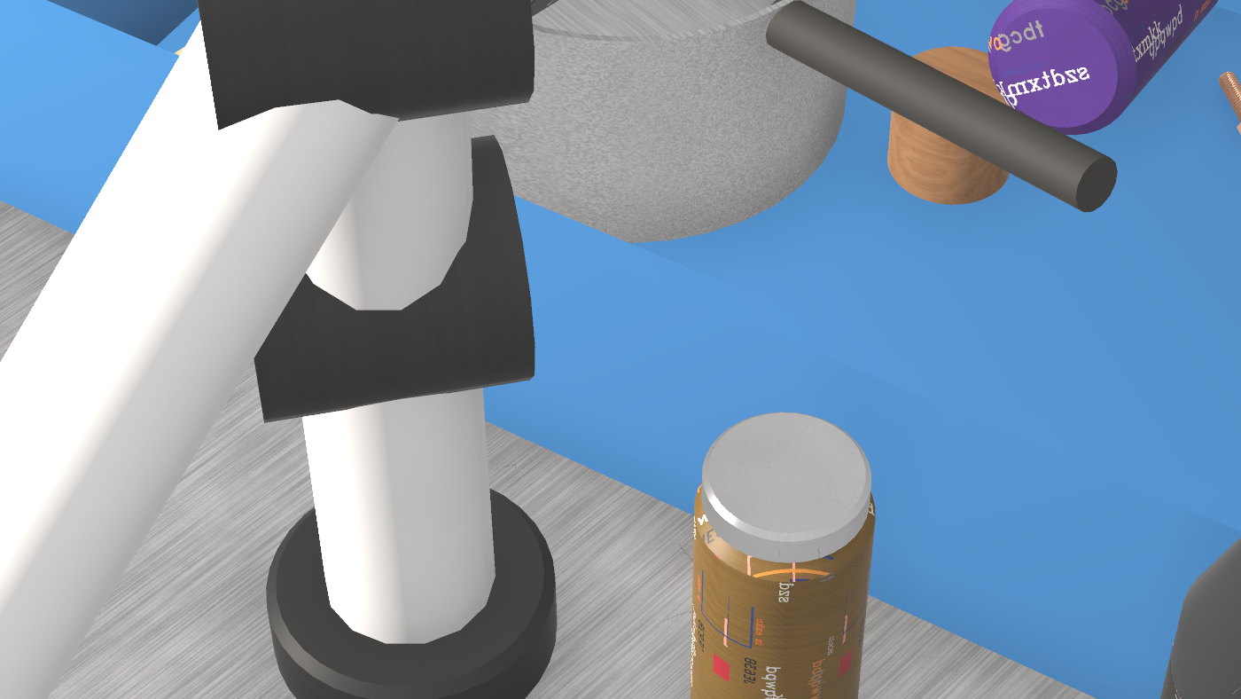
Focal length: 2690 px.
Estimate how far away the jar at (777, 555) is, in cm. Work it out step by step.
Actual size: about 5.9 cm
Endpoints: (694, 554), (871, 558)
Apparent size = sqrt((871 - 694)^2 + (558 - 554)^2) = 177 px
Depth = focal length * actual size / apparent size = 2690 * 5.9 / 177 = 89.7 cm
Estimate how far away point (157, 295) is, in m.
0.74
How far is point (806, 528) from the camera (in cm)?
87.3
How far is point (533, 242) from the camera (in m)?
0.99
